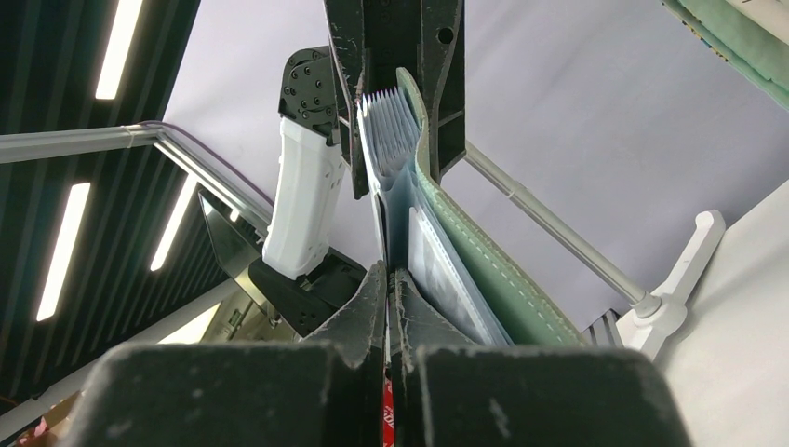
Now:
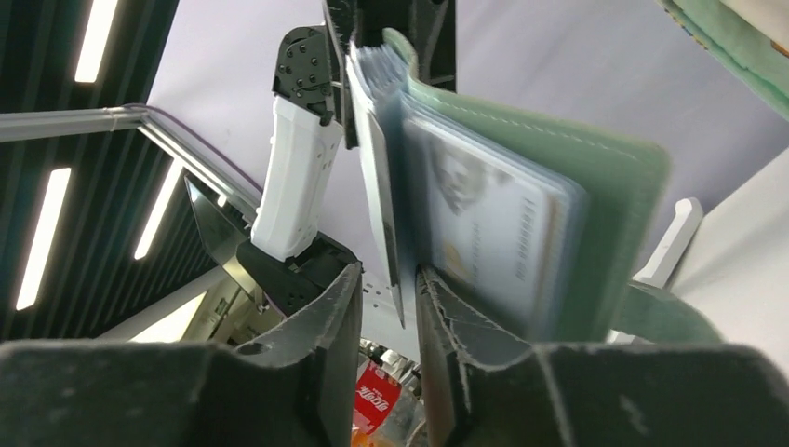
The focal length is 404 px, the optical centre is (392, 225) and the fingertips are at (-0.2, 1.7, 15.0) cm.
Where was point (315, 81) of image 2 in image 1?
[320, 103]
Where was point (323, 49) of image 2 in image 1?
[327, 73]
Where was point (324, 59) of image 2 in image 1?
[328, 81]
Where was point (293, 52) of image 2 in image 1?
[298, 74]
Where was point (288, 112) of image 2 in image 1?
[295, 133]
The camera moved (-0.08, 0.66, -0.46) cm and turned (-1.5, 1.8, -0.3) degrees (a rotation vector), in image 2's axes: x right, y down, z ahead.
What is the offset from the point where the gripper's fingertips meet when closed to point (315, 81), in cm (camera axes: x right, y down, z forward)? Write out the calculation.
In image 1: (320, 103)
Lens distortion: small
Corrected for the turn = (320, 103) rotated by (1.5, -1.8, 0.3) degrees = (307, 90)
Parallax in y = 90 - 81 = 9 px, too small to triangulate
Depth by eye ≈ 32.7 cm
Right of the camera = (x - centre x) * depth / focal length = (315 - 392) * 32.7 / 404 = -6.2 cm
Down from the camera = (y - centre y) * depth / focal length = (81 - 225) * 32.7 / 404 = -11.7 cm
From the fingertips = (right, down, depth) - fingertips = (-6.2, -11.7, 32.7) - (-0.2, 1.7, 15.0) = (-6.0, -13.4, 17.7) cm
Would closing now pinch that exact spot? no
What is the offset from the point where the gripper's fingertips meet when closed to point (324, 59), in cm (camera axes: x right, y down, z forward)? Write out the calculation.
In image 1: (328, 81)
Lens distortion: small
Corrected for the turn = (328, 81) rotated by (1.5, -1.8, 0.3) degrees = (315, 68)
Parallax in x = 315 - 324 = -9 px, too small to triangulate
Depth by eye ≈ 31.5 cm
Right of the camera = (x - centre x) * depth / focal length = (324 - 392) * 31.5 / 404 = -5.3 cm
Down from the camera = (y - centre y) * depth / focal length = (59 - 225) * 31.5 / 404 = -12.9 cm
From the fingertips = (right, down, depth) - fingertips = (-5.3, -12.9, 31.5) - (-0.2, 1.7, 15.0) = (-5.1, -14.6, 16.5) cm
Would closing now pinch that exact spot? no
